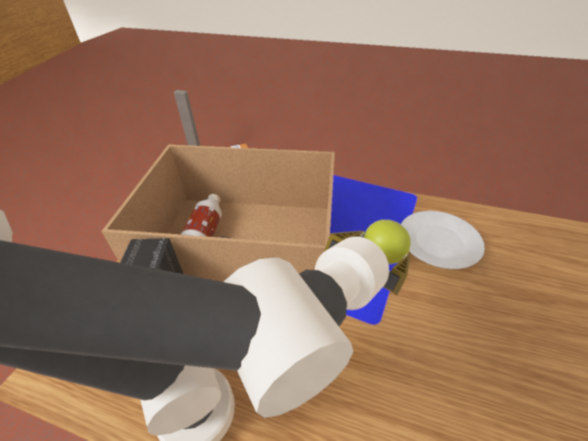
Q: Which is farther from the spot the photo was taken from, point (89,207) or the plate at (444,240)?
A: point (89,207)
Q: Compute the depth of the bottle at (204,218) in camera coordinates. (in centimeters)
A: 76.5
Q: Tell me the distance from the viewpoint to point (186,440). (in centimeters)
A: 47.2
Q: Check the photo: how much farther is point (142,215) than point (251,339), in centimeters?
A: 45.1
Q: Looking at this photo, is point (361,408) or point (284,221) farther from where the picture was taken?
A: point (284,221)
Q: Tell me the distance between the plate at (444,240) and the bottle at (204,218). (in centimeters)
A: 56.0
Q: So how far away from us is point (405,262) in this picture, in centimeters?
A: 47.3
